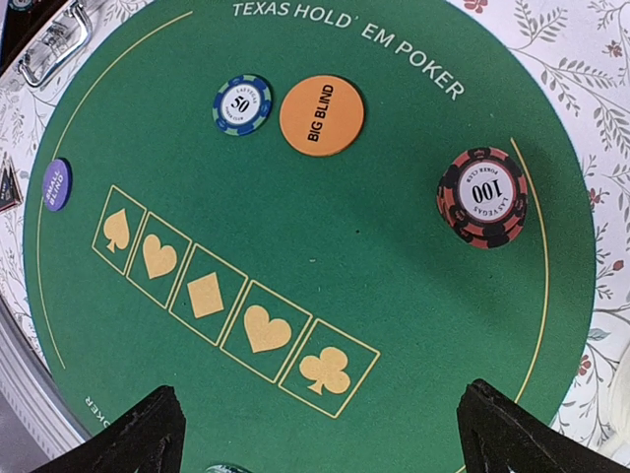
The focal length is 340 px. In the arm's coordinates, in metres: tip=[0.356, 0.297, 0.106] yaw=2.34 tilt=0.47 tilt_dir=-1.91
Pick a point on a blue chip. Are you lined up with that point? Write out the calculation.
Blue chip: pixel (241, 108)
Spot straight below the gripper: (357, 322)
Offset right in the image ~ -0.066 m
Offset up in the image ~ 0.128 m
Image right, in the arm's axes = (cos(yaw), sin(yaw)) = (cos(2.34), sin(2.34)) = (-0.696, 0.718)
Image up, in the arm's axes = (-sin(yaw), cos(yaw)) = (-0.718, -0.696)
Move = offset right * image right + offset up * image up = -0.066 * (-0.696, 0.718) + 0.128 * (-0.718, -0.696) = (-0.046, -0.136) m
Goal = tip + move = (0.356, 0.297) + (-0.046, -0.136) = (0.310, 0.161) m
Distance to move = sqrt((-0.046)**2 + (-0.136)**2) = 0.144 m
Lined up (within 0.02 m)? 0.144 >= 0.02, so no
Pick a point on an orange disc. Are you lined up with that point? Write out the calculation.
Orange disc: pixel (322, 113)
Spot straight below the gripper: (357, 322)
Offset right in the image ~ -0.016 m
Offset up in the image ~ 0.119 m
Image right, in the arm's axes = (cos(yaw), sin(yaw)) = (cos(2.34), sin(2.34)) = (-0.696, 0.718)
Image up, in the arm's axes = (-sin(yaw), cos(yaw)) = (-0.718, -0.696)
Move = offset right * image right + offset up * image up = -0.016 * (-0.696, 0.718) + 0.119 * (-0.718, -0.696) = (-0.074, -0.094) m
Goal = tip + move = (0.356, 0.297) + (-0.074, -0.094) = (0.282, 0.203) m
Distance to move = sqrt((-0.074)**2 + (-0.094)**2) = 0.120 m
Lined up (within 0.02 m)? 0.120 >= 0.02, so no
